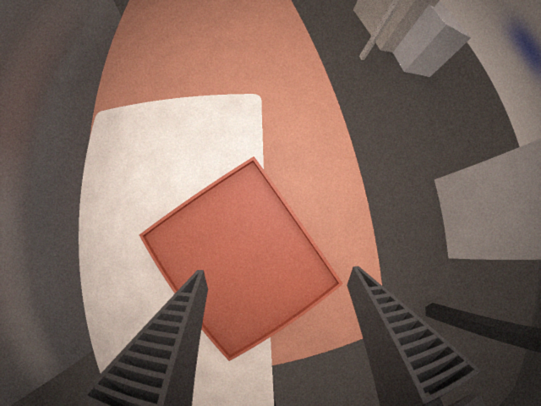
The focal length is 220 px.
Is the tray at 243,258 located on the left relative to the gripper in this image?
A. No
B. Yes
B
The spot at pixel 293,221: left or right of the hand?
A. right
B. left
A
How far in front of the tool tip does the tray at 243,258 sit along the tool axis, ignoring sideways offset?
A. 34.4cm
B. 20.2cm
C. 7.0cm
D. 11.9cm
B
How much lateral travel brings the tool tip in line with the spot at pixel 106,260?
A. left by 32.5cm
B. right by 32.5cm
A
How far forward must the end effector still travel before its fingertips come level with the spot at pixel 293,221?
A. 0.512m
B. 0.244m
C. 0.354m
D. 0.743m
B
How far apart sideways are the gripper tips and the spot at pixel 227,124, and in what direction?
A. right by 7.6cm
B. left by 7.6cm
B
